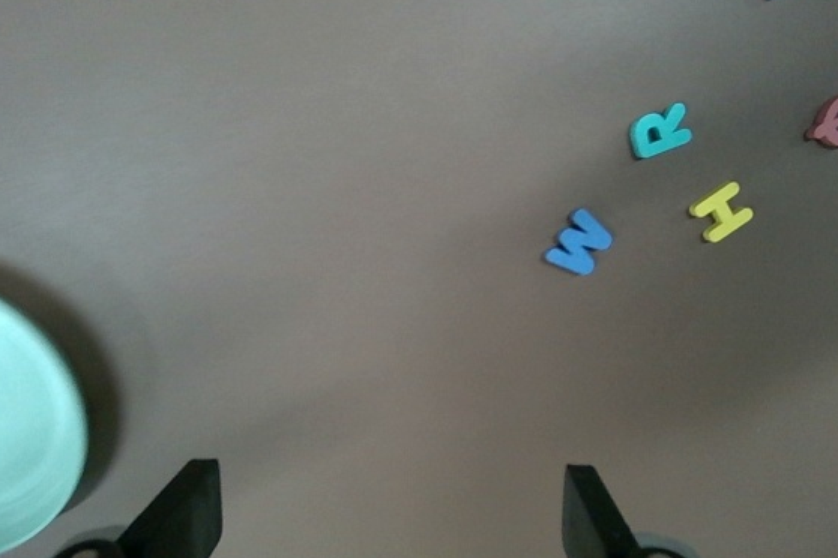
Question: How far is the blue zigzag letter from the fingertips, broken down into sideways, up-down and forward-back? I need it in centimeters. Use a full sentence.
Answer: Reaching the blue zigzag letter means the fingers travel 10.7cm to the right, 6.7cm up and 21.2cm forward.

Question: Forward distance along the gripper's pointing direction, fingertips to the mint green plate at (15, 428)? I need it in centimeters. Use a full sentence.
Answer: The mint green plate lies ahead of the gripper tips, along the gripper axis, by 20.7cm.

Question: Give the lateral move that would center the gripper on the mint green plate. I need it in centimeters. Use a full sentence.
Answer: Measured left/right from the fingertips, the mint green plate sits 26.0cm to the left.

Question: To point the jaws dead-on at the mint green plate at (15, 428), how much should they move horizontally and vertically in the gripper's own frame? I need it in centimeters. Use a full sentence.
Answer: The in-plane displacement from the gripper axis to the mint green plate at (15, 428) amounts to 26.0cm to the left and 5.7cm down.

